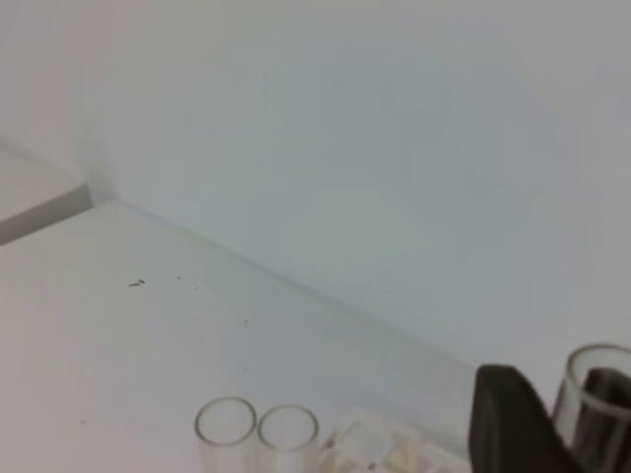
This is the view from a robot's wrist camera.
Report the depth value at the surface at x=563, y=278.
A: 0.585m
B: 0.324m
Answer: B
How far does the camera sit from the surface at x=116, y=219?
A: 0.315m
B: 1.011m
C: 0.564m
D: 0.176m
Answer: C
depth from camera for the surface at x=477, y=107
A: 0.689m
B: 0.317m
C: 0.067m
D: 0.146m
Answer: B
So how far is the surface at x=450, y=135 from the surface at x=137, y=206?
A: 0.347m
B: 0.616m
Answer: A
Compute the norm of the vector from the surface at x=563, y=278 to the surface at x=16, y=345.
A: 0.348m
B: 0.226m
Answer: A
